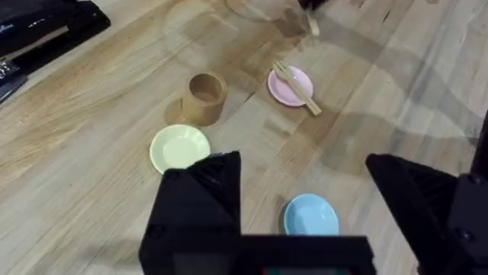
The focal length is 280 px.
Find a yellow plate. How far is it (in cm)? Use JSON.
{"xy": [180, 146], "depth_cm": 38.5}
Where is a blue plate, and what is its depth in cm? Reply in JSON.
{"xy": [310, 217], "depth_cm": 38.4}
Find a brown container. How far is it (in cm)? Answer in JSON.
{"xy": [206, 92], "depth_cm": 40.8}
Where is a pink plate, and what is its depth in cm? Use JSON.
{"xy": [282, 92], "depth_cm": 46.1}
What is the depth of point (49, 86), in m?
0.381
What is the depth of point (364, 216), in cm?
40.8
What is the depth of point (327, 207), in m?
0.389
